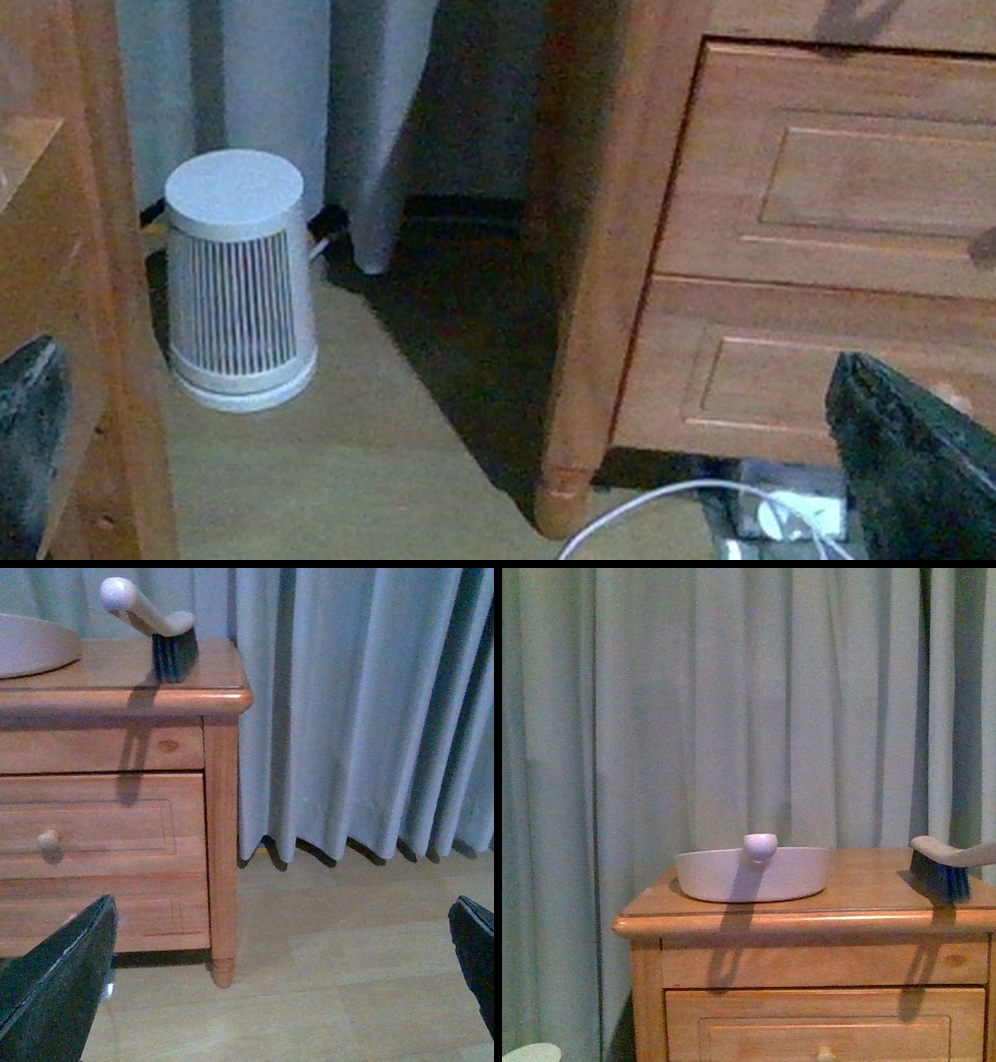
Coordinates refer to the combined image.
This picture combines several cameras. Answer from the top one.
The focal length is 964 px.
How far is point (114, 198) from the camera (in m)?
0.46
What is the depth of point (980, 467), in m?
0.08
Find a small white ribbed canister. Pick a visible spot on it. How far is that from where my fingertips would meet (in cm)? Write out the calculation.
Where the fingertips would meet: pixel (446, 381), depth ≈ 10.2 cm
Small white ribbed canister: pixel (239, 277), depth ≈ 76.7 cm
Forward = object depth − fingertip depth = 76.7 − 10.2 = 66.5 cm
Right of the fingertips ≈ -10.7 cm
Down from the fingertips ≈ 5.7 cm
Straight-line distance = √(forward² + right² + down²) = √(66.5² + (-10.7)² + 5.7²) = 67.6 cm
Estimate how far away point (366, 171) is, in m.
0.89
